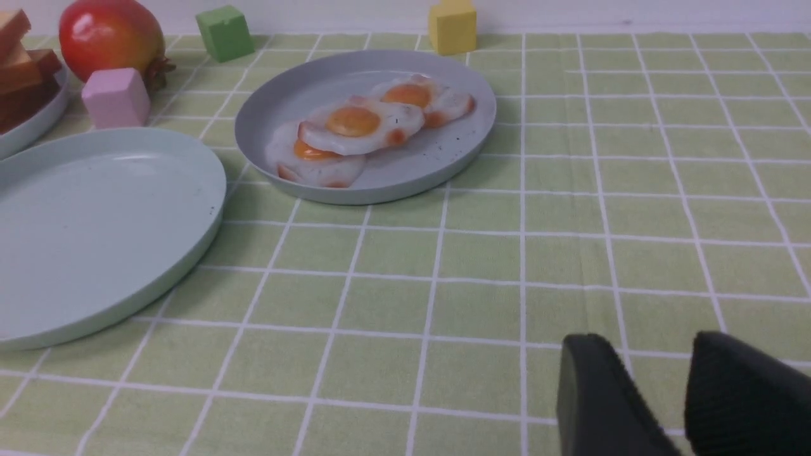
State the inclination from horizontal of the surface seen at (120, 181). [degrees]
2
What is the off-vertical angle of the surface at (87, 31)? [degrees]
39
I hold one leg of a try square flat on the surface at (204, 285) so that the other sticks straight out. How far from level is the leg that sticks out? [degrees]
90
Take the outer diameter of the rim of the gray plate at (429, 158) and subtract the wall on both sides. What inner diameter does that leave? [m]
0.178
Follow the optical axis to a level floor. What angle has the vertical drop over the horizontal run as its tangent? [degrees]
42
